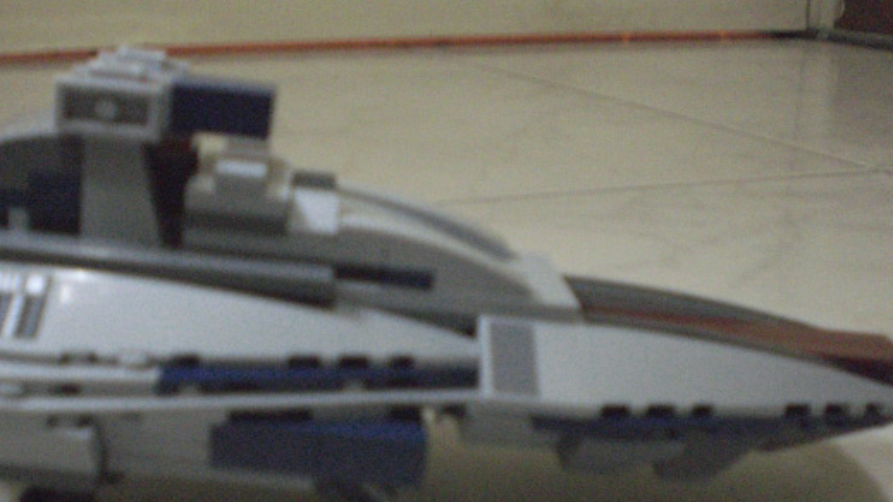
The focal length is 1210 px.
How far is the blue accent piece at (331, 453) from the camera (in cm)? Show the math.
Edges: (210, 443), (426, 455)
Actual size ≈ 3.3 cm
Size in the image = √((426 - 210)² + (455 - 443)²) = 216 px
Distance = focal length · actual size / size in the image = 1210 · 3.3 / 216 = 18.5 cm
